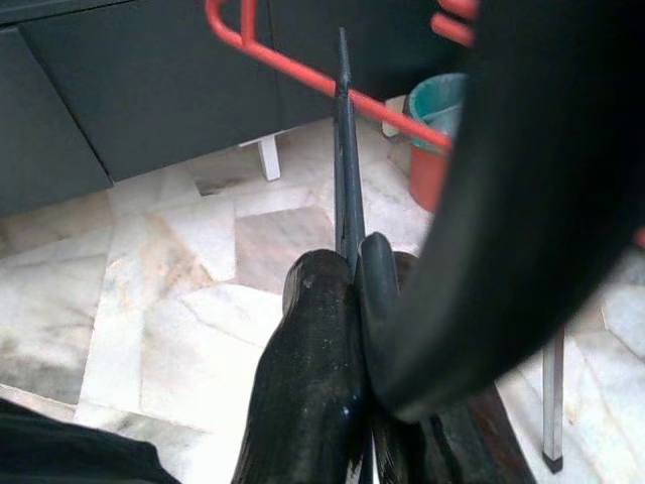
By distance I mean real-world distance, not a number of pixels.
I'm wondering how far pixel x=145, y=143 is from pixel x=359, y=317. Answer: 32.7 inches
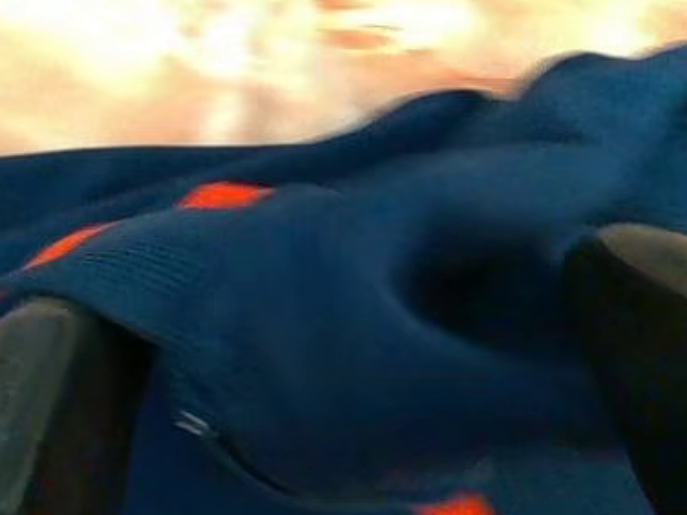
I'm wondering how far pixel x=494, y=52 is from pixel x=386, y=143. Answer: 3.8 inches
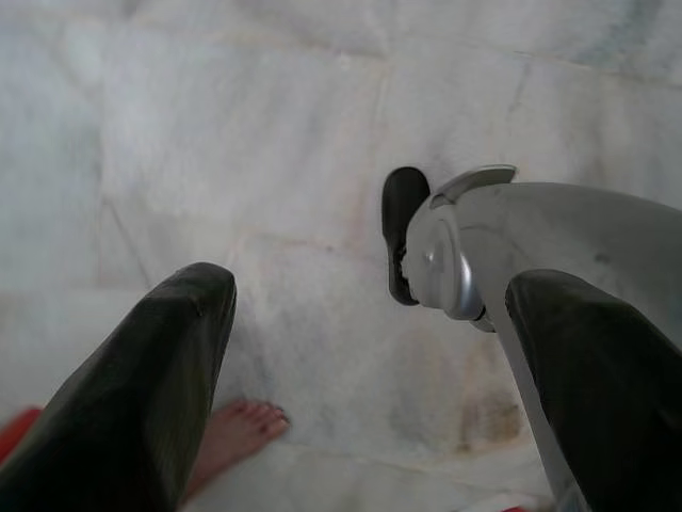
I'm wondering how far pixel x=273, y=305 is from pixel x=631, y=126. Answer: 22.0 inches
